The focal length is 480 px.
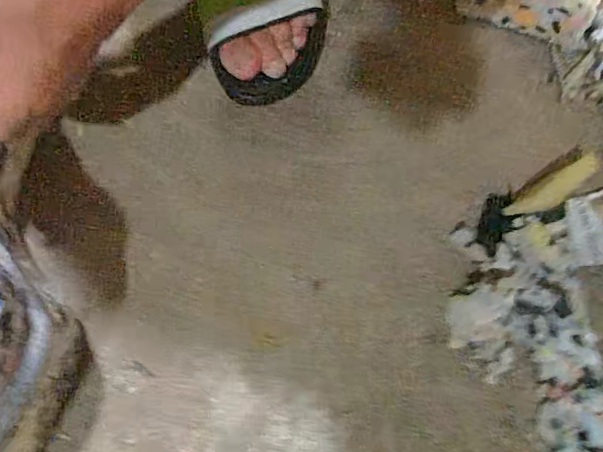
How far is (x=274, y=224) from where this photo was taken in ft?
1.245

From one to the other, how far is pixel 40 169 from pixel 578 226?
1.361ft

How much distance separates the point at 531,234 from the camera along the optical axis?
0.365m

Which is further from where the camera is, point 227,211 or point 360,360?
point 227,211

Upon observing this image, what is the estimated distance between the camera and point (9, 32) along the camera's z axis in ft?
0.737

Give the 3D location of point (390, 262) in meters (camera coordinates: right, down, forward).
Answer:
(0.066, 0.027, 0.372)

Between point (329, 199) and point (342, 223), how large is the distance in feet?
0.075

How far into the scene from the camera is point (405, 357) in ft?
1.123

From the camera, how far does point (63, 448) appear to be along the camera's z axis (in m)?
0.311

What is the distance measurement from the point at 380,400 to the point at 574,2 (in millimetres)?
349

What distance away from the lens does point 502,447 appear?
1.070 feet

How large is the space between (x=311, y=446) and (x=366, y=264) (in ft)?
0.441

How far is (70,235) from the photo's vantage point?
14.40 inches

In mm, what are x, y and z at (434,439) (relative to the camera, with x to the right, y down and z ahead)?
(87, 141, 329)

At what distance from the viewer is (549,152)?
0.403m

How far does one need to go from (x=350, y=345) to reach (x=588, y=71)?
12.17 inches

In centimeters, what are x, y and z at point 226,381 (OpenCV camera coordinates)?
(-5.3, 10.8, 33.2)

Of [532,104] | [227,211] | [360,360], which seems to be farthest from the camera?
[532,104]

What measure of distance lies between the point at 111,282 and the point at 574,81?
41.4 centimetres

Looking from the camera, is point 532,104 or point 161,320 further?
point 532,104

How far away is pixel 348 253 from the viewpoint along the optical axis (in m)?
0.377

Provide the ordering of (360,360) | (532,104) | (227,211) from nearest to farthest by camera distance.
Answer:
(360,360), (227,211), (532,104)
